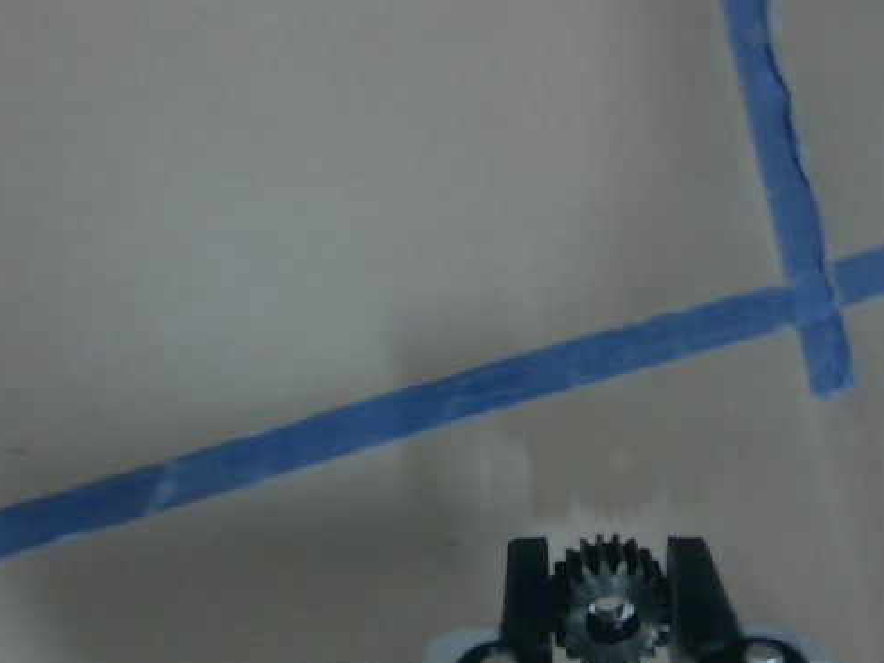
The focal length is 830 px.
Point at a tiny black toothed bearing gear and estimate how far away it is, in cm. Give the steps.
Pixel: (611, 597)
Endpoints: (554, 603), (667, 603)
Size in pixels = 667 − 554 = 113 px
Actual size ≈ 1.8 cm
Distance = focal length × actual size ÷ size in pixels = 830 × 1.8 ÷ 113 = 13.2 cm
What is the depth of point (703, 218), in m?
0.169
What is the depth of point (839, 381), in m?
0.177
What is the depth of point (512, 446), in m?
0.174
